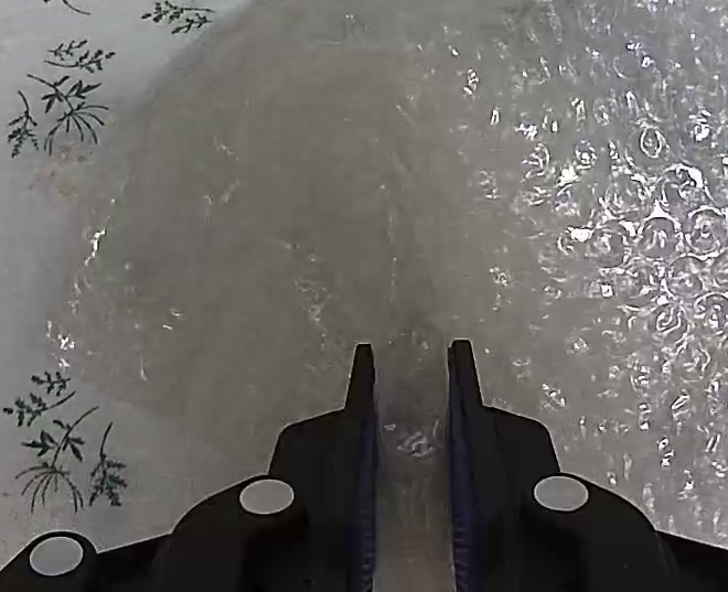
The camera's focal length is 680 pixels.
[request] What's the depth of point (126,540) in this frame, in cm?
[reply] 17.6
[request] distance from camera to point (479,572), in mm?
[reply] 73
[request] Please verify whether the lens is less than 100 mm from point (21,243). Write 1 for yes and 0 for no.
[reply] 0
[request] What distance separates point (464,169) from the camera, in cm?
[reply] 13.7
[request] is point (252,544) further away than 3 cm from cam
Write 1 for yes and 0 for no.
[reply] 1
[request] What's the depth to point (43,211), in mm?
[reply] 195
